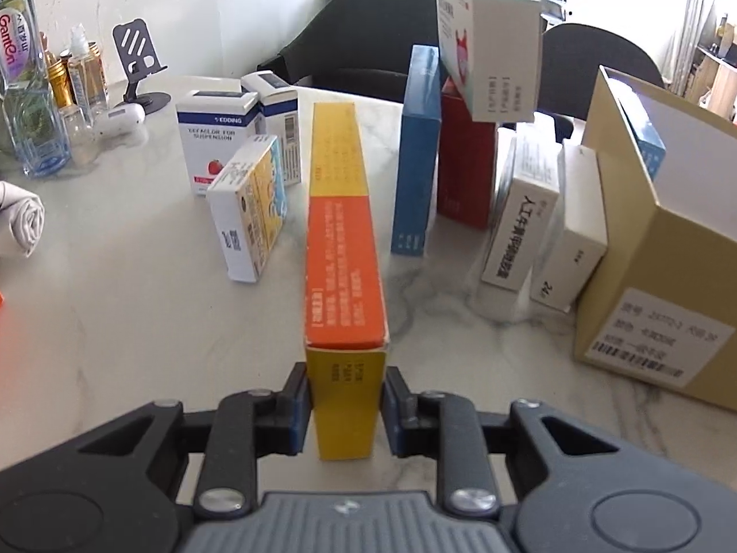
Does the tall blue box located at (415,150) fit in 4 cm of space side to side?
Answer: Yep
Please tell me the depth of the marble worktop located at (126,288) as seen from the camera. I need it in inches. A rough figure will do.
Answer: About 11 in
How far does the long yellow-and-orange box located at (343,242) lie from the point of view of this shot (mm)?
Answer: About 149 mm
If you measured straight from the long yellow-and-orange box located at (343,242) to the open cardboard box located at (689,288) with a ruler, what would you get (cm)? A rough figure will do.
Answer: About 18 cm
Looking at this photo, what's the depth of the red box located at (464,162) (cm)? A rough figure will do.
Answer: About 29 cm
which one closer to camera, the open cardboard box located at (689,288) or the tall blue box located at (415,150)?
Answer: The open cardboard box
